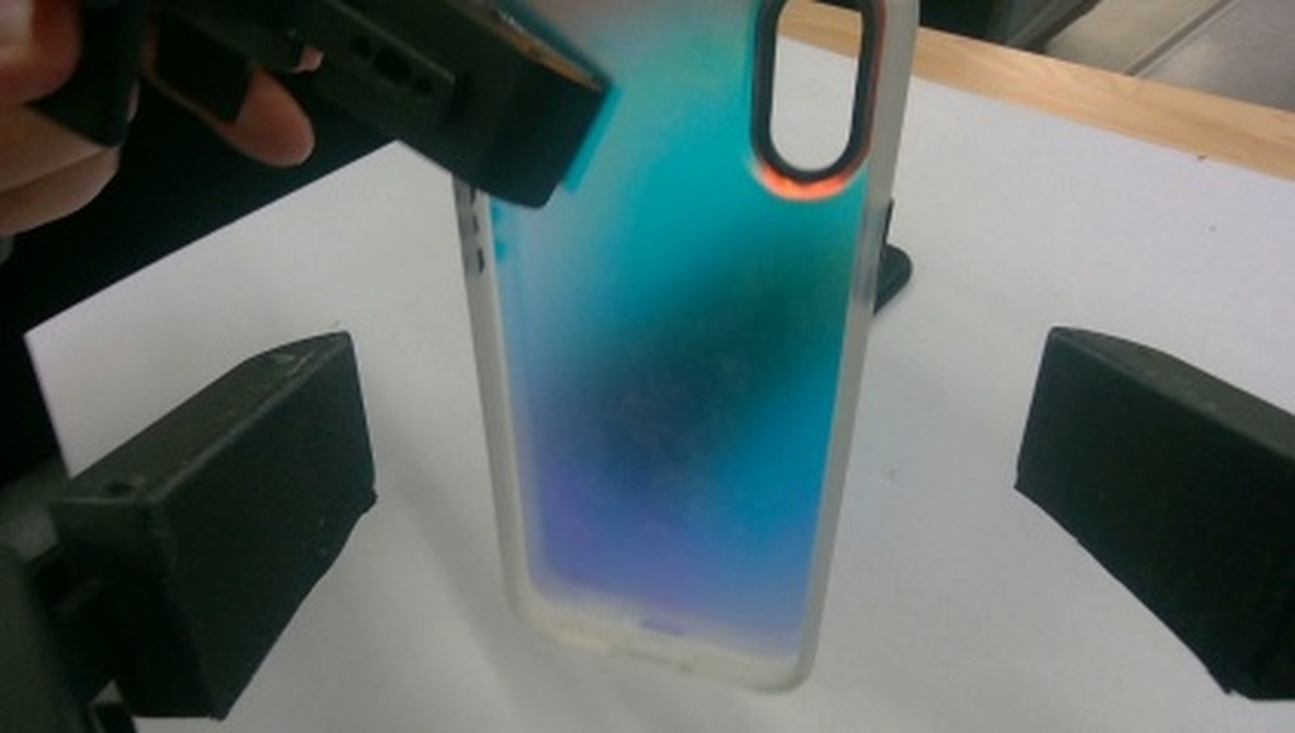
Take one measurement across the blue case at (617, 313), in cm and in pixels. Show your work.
Real size ~ 7.4 cm
Edge pixels: (472, 294), (862, 347)
Apparent size = sqrt((862 - 472)**2 + (347 - 294)**2) = 394 px
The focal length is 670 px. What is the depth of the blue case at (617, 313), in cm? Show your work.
Depth = focal length * real size / apparent size = 670 * 7.4 / 394 = 12.6 cm
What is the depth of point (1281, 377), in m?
0.240
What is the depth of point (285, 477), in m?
0.072
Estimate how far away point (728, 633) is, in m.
0.150
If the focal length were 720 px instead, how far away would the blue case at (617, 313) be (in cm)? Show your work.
Depth = focal length * real size / apparent size = 720 * 7.4 / 394 = 13.5 cm
